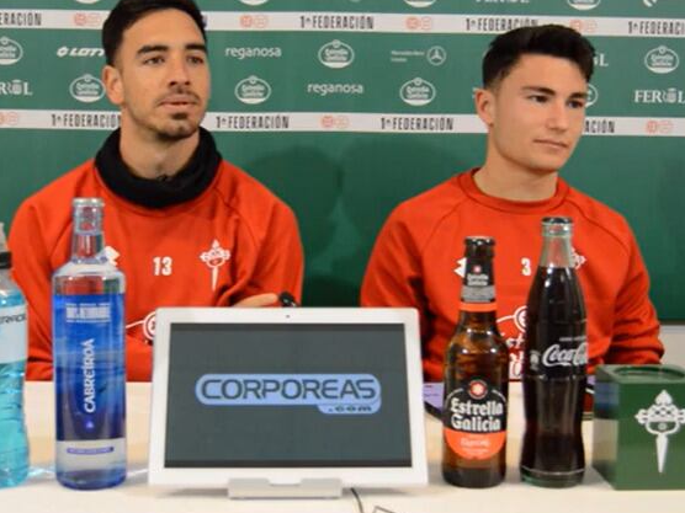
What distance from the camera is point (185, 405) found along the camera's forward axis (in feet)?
3.55

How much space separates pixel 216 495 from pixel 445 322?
109 centimetres

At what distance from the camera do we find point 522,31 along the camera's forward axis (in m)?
2.16

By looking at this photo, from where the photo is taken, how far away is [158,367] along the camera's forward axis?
110 cm

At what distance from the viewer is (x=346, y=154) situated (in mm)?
2480

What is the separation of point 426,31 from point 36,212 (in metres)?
1.08

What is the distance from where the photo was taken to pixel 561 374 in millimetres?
1066

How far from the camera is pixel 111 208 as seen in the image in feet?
6.84

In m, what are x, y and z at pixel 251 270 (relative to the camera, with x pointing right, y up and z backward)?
(-0.20, -0.03, -2.11)

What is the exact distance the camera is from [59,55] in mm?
2400

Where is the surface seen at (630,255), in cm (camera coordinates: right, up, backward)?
(64, 0, -216)

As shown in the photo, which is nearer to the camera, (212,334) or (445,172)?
(212,334)

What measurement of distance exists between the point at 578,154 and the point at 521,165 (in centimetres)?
44

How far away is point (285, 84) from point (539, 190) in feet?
2.35

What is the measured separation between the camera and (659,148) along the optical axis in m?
2.52

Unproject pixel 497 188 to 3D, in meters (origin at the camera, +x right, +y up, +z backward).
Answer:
(0.35, 0.15, -2.17)

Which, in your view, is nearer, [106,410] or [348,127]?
[106,410]

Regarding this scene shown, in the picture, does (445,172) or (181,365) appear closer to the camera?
(181,365)

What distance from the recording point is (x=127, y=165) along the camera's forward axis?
213cm

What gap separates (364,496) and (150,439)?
24 cm

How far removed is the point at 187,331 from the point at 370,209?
142cm
